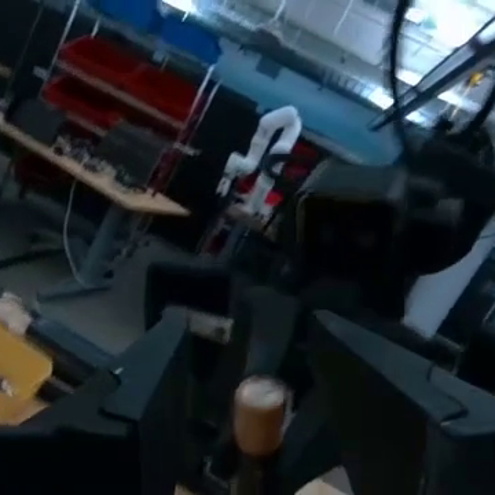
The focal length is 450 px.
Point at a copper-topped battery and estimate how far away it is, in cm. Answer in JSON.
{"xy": [263, 392], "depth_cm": 12.5}
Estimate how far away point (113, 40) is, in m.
3.458
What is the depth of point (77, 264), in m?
2.956
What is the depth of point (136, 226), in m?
3.152
